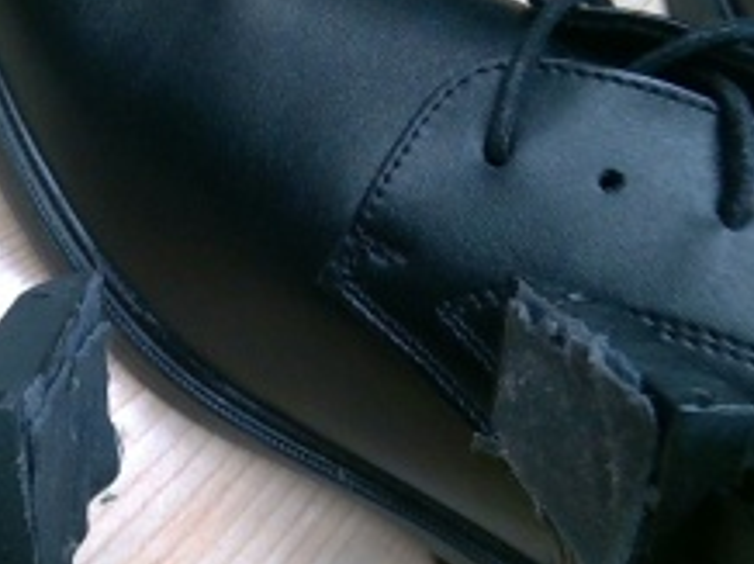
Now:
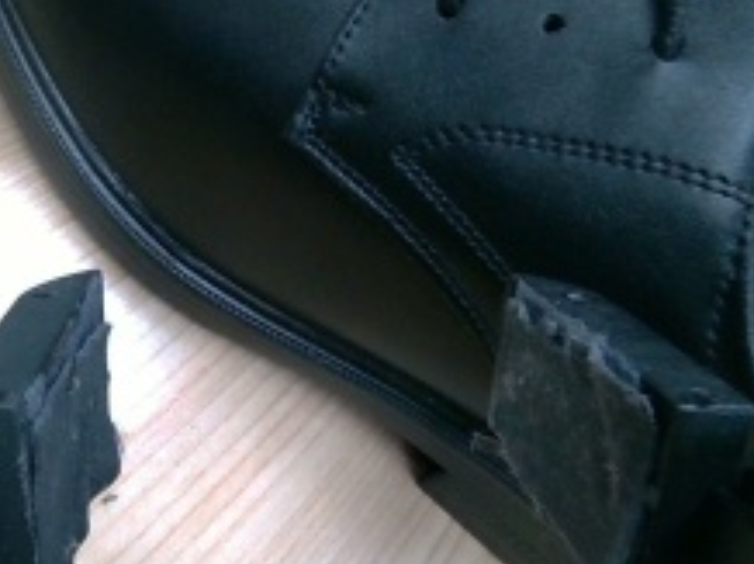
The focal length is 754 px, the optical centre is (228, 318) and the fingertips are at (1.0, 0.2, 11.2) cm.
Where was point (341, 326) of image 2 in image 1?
[372, 457]
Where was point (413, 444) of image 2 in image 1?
[441, 558]
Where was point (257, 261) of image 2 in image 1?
[283, 388]
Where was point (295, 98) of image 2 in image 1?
[331, 241]
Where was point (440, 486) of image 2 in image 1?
out of view
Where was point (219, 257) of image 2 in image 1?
[242, 381]
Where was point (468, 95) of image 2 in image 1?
[518, 249]
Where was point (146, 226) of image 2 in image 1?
[160, 342]
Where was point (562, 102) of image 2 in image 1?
[620, 265]
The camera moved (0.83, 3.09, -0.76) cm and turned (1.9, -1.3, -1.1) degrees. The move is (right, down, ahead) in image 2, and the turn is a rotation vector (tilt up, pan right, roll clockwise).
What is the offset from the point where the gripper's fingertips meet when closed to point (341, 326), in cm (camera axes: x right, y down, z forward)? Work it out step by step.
Same point in image 1: (372, 457)
Lens distortion: small
Without the rotation = (372, 457) rotated by (-1.9, 1.3, 1.1) degrees = (388, 487)
Disparity in y = 487 - 326 = 161 px
Pixels from centre = 487 - 318 = 169 px
Depth = (focal length * move down - pixels from centre * move ahead) / disparity = (754 * 3.09 - 169 * (-0.76)) / 161 = (2329.86 - (-128.44)) / 161 = 2458.3 / 161 = 15.3 cm
Right of the camera = (x - centre x) * depth / focal length = (341 - 228) * 15.3 / 754 = 2.3 cm
Down from the camera = (y - centre y) * depth / focal length = (326 - 318) * 15.3 / 754 = 0.2 cm
From the fingertips = (right, down, depth) - fingertips = (2.3, 0.2, 15.3) - (1.0, 0.2, 11.2) = (1.3, 0.0, 4.1) cm
Would closing now pinch that exact spot? no
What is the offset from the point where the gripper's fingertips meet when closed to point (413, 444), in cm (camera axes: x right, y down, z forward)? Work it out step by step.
Same point in image 1: (441, 558)
Lens distortion: small
Without the rotation = (441, 558) rotated by (-1.9, 1.3, 1.1) degrees = (457, 592)
Disparity in y = 592 - 444 = 148 px
Pixels from centre = 592 - 318 = 274 px
Depth = (focal length * move down - pixels from centre * move ahead) / disparity = (754 * 3.09 - 274 * (-0.76)) / 148 = (2329.86 - (-208.24)) / 148 = 2538.1 / 148 = 17.1 cm
Right of the camera = (x - centre x) * depth / focal length = (413 - 228) * 17.1 / 754 = 4.2 cm
Down from the camera = (y - centre y) * depth / focal length = (444 - 318) * 17.1 / 754 = 2.9 cm
From the fingertips = (right, down, depth) - fingertips = (4.2, 2.9, 17.1) - (1.0, 0.2, 11.2) = (3.2, 2.7, 5.9) cm
Would closing now pinch that exact spot? no
